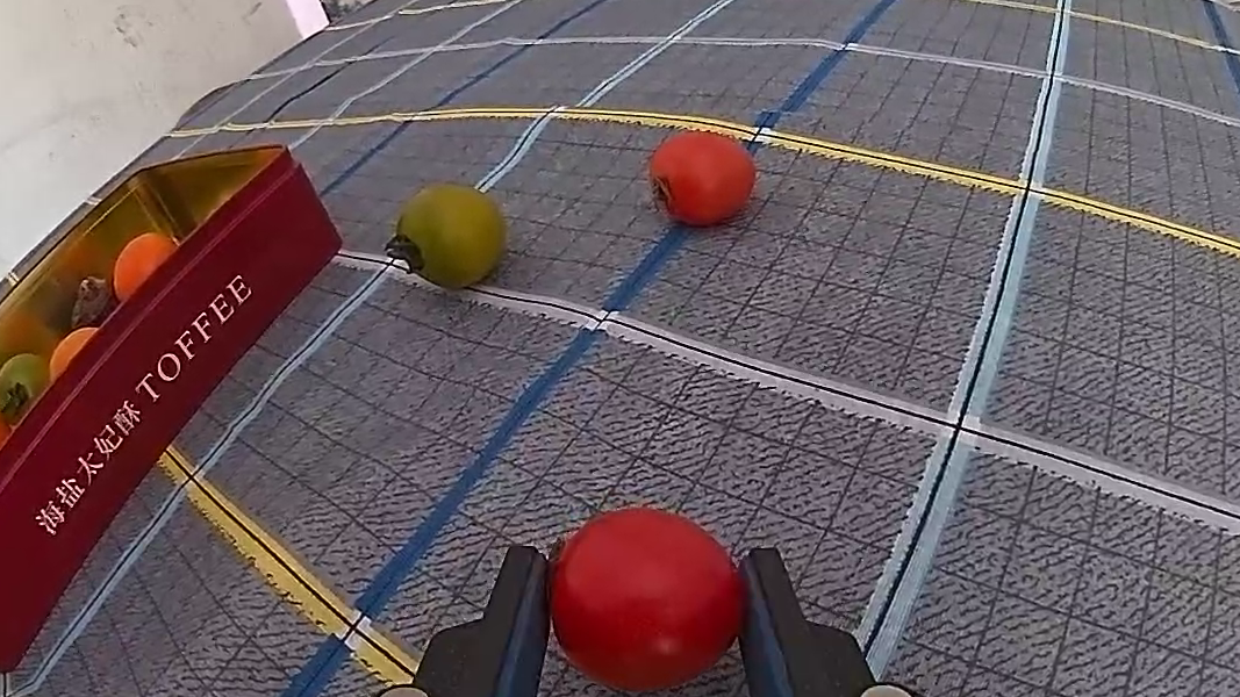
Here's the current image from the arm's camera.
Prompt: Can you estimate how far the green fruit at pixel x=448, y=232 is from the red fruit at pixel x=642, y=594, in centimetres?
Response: 15.5cm

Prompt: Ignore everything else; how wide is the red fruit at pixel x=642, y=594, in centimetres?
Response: 3.1cm

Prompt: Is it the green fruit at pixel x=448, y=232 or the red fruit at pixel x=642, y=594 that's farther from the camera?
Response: The green fruit

